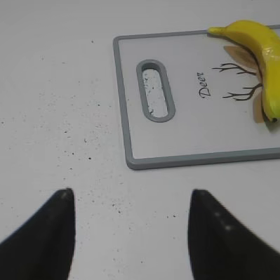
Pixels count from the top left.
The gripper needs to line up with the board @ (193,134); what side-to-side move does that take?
77 millimetres to the right
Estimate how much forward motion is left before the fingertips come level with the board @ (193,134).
270 millimetres
